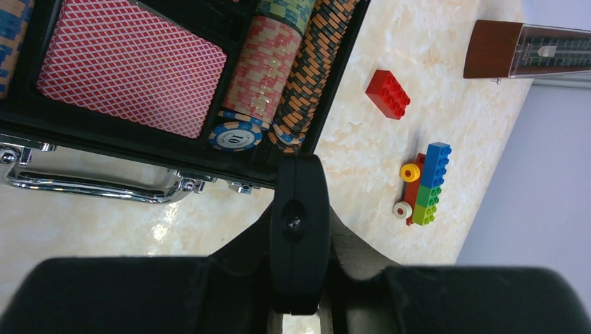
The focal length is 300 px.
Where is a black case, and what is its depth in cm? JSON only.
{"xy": [105, 136], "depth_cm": 16.2}
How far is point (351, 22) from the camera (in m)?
0.26
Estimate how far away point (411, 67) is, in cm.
40.1
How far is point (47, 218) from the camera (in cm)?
18.5
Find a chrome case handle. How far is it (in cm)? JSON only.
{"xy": [83, 186], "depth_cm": 18.6}
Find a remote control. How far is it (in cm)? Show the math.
Location: (495, 50)
Edges: (527, 77), (528, 24)
Apparent size = sqrt((528 - 527)^2 + (77 - 24)^2) = 53 px
Actual size: about 7.7 cm
Distance = focal length * actual size / apparent size = 300 * 7.7 / 53 = 43.6 cm
